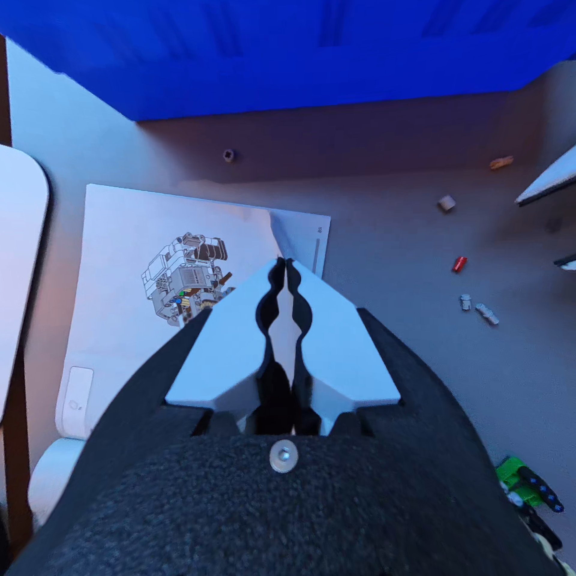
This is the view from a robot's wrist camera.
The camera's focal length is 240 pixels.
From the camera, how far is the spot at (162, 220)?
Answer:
~174 millimetres
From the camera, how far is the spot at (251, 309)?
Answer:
~96 millimetres
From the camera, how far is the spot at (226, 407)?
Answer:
~64 millimetres
